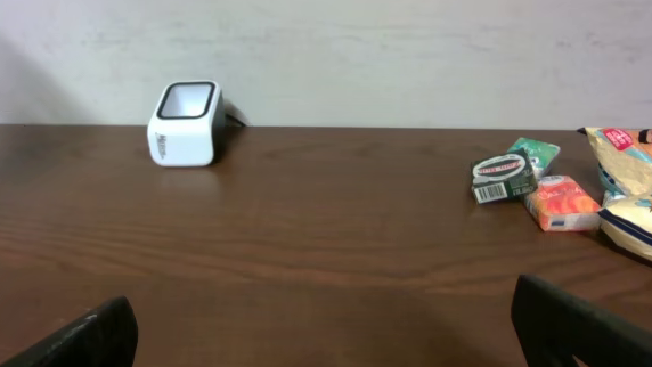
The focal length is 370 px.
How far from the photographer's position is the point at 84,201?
1.448 ft

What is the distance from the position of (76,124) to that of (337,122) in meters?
0.477

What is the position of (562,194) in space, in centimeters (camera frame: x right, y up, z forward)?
(24.2, -1.1, 38.6)

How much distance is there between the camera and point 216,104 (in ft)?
1.670

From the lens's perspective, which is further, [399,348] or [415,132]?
[415,132]

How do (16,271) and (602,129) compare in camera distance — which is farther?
(602,129)

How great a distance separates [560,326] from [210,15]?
0.584 meters

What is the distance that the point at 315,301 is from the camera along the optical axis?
1.010 feet

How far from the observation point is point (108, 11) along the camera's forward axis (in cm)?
55.0

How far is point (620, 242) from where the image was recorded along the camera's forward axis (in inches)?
13.12

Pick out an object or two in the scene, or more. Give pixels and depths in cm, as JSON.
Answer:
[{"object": "small round tin", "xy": [502, 177], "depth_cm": 40.4}, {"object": "orange packet", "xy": [563, 203], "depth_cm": 37.6}, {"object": "scanner", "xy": [185, 124], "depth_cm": 47.6}]

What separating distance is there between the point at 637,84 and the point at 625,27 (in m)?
0.088

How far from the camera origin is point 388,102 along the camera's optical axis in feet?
1.911

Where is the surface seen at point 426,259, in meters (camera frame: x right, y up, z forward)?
(0.094, -0.071, 0.349)

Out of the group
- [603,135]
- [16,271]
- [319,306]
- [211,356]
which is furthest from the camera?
[603,135]

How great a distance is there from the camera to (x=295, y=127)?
0.620 m

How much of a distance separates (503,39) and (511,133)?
142 mm

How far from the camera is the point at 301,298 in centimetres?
31.2
